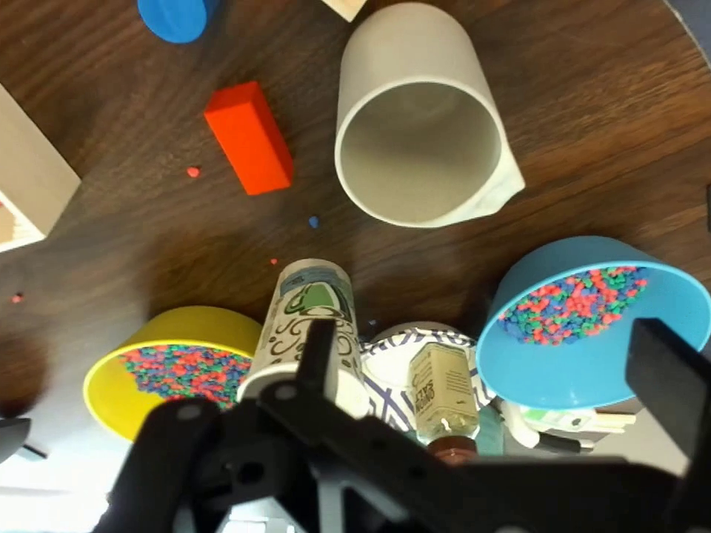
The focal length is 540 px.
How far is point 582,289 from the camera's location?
42.0cm

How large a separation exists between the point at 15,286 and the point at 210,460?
434mm

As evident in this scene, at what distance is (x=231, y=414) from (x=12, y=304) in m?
0.442

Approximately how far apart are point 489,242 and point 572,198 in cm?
6.8

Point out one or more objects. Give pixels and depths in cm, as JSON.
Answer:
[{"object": "jug", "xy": [416, 147], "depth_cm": 32.1}]

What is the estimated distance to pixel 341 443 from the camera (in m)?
0.092

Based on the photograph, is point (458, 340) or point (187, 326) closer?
point (187, 326)

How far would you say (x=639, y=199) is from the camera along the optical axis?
384mm

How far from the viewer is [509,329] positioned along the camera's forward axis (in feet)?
1.457

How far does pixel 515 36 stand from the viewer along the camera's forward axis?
0.313 metres

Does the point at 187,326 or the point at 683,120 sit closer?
the point at 683,120

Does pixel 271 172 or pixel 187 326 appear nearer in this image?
pixel 271 172

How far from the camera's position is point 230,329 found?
436 millimetres

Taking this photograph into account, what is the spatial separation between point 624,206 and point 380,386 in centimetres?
25.9

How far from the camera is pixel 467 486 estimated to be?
0.257ft

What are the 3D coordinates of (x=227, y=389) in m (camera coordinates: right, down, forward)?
(-0.119, 0.116, 0.516)

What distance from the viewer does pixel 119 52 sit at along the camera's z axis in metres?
0.325

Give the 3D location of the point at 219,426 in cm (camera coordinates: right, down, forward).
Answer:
(-2.8, 3.3, 11.2)
